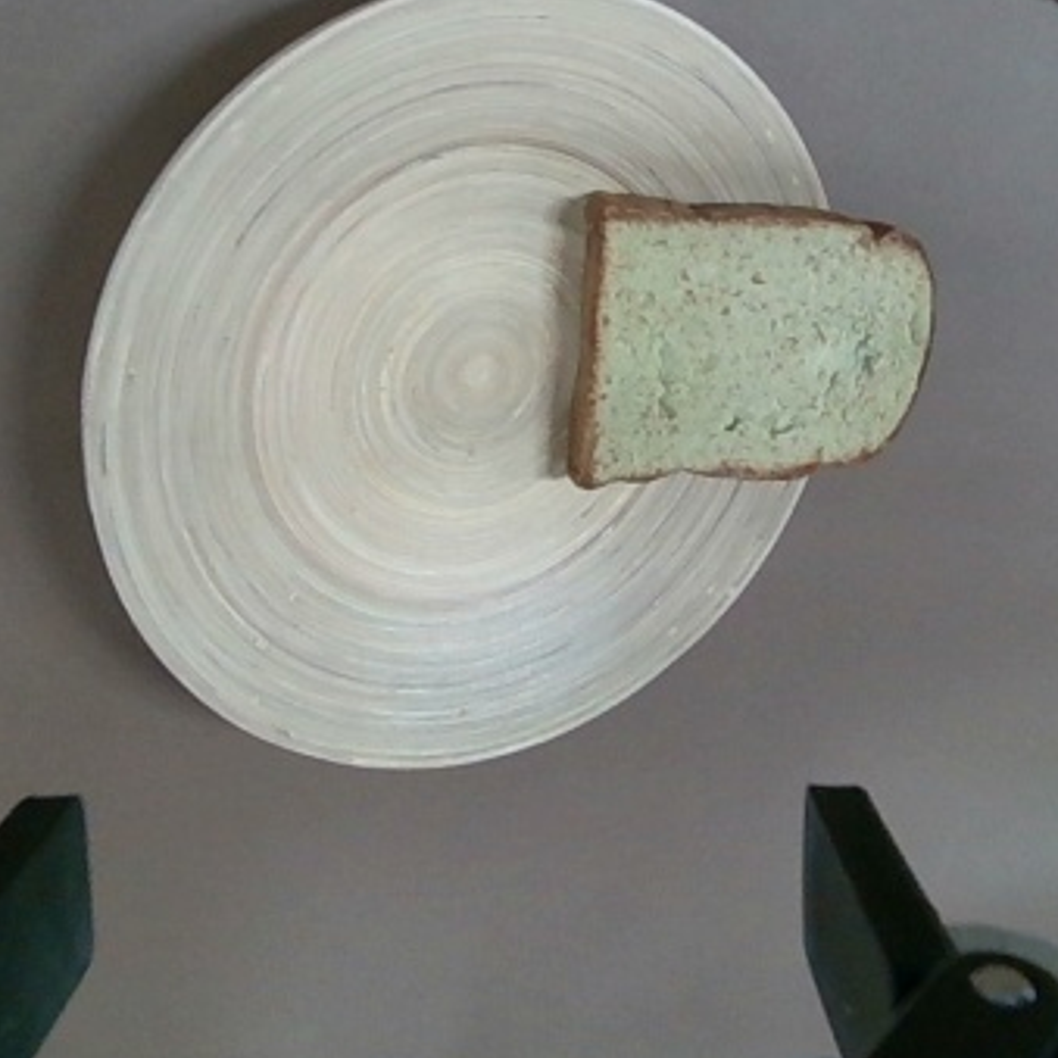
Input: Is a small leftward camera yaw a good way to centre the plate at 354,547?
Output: yes
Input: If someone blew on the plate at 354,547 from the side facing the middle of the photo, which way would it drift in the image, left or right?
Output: left
